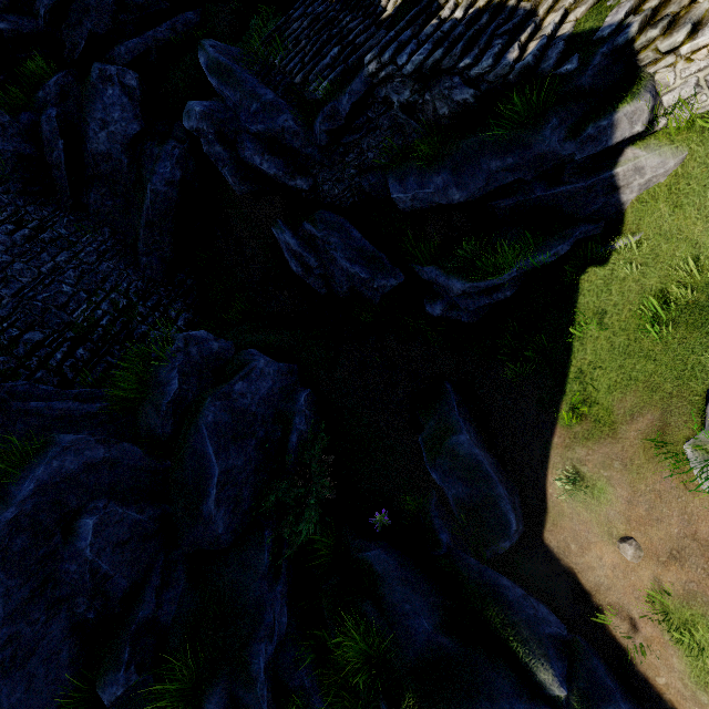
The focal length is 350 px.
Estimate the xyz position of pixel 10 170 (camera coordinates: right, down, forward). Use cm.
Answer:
(-1038, -556, 1070)

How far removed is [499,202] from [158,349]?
27.8 ft

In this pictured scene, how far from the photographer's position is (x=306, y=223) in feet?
33.6

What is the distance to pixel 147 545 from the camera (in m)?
6.27

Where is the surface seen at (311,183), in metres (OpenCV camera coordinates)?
(-1.29, -5.19, 10.75)

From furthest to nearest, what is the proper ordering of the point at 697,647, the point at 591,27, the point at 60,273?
1. the point at 60,273
2. the point at 591,27
3. the point at 697,647

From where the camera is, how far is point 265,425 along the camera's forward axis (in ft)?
25.6

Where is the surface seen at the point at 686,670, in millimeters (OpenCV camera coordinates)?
(4603, 4388, 4918)

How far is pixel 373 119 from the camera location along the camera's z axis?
27.6 ft

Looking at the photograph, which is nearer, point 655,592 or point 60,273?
point 655,592

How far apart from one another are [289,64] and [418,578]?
12.8 m

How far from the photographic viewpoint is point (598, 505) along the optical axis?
5.93 m

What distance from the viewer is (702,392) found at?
492cm

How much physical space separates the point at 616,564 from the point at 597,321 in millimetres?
4182

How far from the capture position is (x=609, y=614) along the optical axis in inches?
225

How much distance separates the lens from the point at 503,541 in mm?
6680

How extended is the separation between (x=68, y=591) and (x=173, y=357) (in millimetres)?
4626

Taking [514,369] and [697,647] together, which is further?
[514,369]

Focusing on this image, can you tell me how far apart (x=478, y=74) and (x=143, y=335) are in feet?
37.0

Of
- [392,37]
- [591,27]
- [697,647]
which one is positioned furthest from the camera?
[392,37]

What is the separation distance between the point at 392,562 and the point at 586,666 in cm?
316

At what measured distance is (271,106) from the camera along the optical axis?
9625 millimetres

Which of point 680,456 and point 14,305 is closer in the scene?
point 680,456
